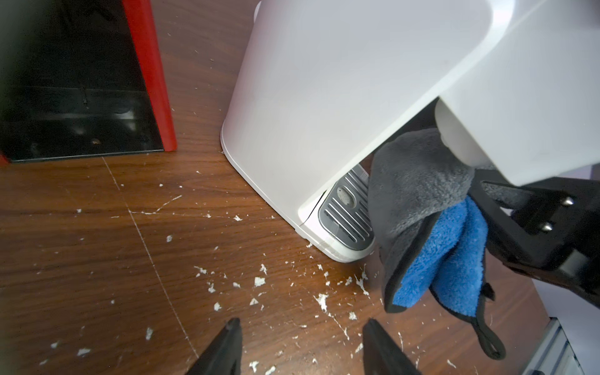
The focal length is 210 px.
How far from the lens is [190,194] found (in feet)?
0.598

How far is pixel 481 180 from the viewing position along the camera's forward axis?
0.572 feet

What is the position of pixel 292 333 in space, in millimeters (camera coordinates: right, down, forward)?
(-6, 109, 185)

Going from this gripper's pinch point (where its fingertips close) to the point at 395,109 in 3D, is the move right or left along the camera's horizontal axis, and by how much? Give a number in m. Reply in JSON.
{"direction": "right", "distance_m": 0.050}

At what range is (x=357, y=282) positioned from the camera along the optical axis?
0.237 metres

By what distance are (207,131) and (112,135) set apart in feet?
0.241

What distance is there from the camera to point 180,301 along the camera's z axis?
15.4 cm

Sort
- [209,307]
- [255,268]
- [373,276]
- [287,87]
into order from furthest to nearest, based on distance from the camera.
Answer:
1. [373,276]
2. [255,268]
3. [209,307]
4. [287,87]

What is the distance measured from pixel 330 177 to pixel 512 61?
10.4 centimetres

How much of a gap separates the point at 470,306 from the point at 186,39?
1.209ft

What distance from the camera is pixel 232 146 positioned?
194 mm

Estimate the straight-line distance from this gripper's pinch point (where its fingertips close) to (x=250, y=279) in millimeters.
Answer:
98

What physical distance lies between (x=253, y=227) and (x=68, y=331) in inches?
5.07

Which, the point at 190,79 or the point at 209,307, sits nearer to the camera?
the point at 209,307

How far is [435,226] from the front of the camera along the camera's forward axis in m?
0.167

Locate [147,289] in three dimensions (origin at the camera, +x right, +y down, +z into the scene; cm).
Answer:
(-10.7, 5.9, 14.7)

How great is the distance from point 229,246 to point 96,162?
11.5 centimetres

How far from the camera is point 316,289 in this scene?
0.210m

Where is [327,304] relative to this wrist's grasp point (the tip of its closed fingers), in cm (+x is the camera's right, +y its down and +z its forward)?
(2.7, 4.7, 11.5)

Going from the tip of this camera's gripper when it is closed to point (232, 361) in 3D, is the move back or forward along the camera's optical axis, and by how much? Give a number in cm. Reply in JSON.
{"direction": "back", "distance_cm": 1.7}

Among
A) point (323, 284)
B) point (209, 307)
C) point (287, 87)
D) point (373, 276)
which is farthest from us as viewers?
point (373, 276)

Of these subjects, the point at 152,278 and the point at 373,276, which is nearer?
the point at 152,278

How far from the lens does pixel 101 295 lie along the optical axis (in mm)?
135

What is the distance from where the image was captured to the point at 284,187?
7.41 inches

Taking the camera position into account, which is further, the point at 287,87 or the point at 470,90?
the point at 287,87

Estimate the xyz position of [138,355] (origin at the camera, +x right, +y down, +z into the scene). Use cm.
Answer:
(-10.4, 9.3, 13.4)
